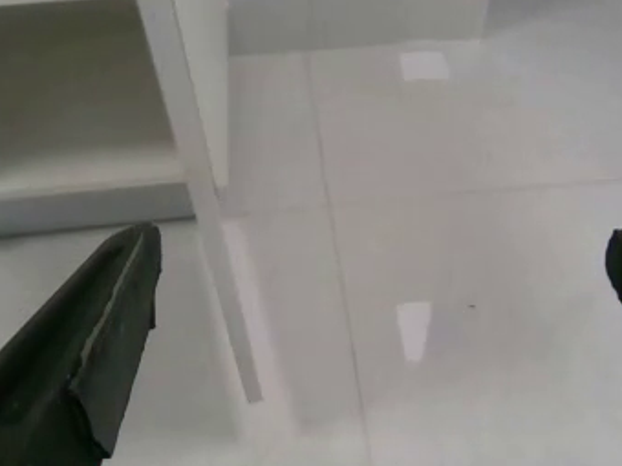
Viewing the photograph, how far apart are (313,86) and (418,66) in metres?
0.231

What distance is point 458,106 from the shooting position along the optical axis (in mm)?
1180

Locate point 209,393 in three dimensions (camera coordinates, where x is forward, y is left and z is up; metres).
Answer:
(0.791, 0.133, -0.215)

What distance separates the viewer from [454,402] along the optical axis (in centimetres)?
76.6

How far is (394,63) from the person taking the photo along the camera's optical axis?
1.290 meters

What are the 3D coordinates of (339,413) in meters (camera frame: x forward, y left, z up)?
(0.764, -0.038, -0.236)

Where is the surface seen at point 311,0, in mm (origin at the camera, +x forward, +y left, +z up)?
(1306, -5, 498)

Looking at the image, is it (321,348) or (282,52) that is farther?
(282,52)

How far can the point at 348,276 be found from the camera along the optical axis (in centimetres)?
91.2

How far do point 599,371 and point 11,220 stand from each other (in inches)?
36.43

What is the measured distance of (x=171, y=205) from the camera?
98.7cm

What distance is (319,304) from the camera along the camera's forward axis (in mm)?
881

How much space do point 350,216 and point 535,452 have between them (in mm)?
464

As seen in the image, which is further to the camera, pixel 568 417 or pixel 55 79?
pixel 55 79

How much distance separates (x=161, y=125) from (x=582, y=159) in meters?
0.735

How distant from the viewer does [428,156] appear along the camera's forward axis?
1.086m

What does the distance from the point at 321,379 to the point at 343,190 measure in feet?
1.195

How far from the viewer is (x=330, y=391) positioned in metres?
0.785

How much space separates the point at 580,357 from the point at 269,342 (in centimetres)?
43.5

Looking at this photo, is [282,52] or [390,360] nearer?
[390,360]

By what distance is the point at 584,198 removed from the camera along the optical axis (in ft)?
3.276
